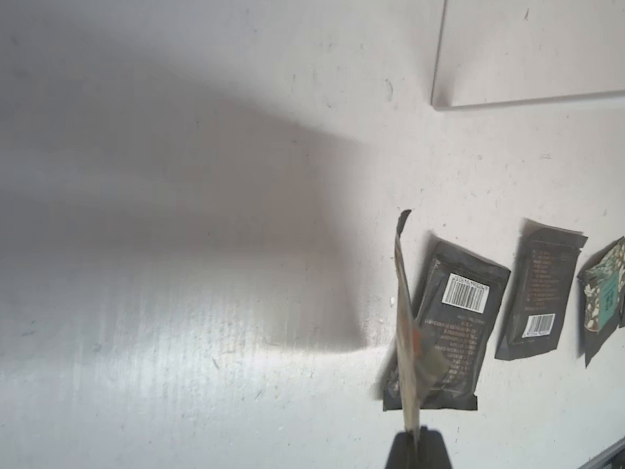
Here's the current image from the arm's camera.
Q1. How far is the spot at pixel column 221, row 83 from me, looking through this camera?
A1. 13.4 centimeters

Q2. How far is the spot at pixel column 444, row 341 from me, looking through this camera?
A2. 19.9 centimeters

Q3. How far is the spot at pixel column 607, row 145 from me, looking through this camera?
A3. 23.7 centimeters

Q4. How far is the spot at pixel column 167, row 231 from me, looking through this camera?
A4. 14.0 centimeters

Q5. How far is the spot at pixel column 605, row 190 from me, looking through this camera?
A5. 24.8 centimeters

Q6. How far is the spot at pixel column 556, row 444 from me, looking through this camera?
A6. 29.3 centimeters

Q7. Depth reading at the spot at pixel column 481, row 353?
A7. 21.8 centimeters

